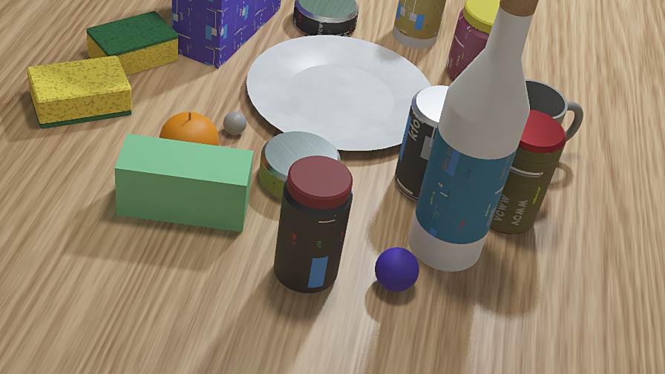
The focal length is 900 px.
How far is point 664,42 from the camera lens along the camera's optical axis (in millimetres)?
1290

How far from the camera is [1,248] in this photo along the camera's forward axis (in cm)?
85.3

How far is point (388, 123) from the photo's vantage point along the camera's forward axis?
1.059 m

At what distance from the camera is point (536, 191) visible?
35.98 inches

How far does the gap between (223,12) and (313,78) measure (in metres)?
0.137

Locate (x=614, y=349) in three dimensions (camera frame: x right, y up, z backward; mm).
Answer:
(268, -154, -859)

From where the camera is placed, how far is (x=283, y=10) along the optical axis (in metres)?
1.222

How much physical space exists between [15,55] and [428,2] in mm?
510

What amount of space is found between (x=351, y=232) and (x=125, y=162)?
23.8 centimetres

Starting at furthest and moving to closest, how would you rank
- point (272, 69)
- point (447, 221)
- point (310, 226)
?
point (272, 69), point (447, 221), point (310, 226)

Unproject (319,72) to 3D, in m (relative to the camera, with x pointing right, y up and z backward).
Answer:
(-0.016, 0.142, -1.121)

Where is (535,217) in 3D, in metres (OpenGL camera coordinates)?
(0.214, -0.033, -0.954)

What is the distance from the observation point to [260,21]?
1.176 meters

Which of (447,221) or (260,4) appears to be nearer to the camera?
(447,221)

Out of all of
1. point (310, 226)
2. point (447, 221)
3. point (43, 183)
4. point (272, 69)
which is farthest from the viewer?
point (272, 69)

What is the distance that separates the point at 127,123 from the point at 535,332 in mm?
494

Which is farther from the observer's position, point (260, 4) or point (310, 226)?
point (260, 4)

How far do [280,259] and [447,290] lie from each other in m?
0.171

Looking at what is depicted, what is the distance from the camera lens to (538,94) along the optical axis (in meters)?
1.022

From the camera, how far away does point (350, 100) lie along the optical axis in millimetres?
1087

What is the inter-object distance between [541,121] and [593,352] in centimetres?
23.1

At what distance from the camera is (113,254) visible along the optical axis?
2.839 feet
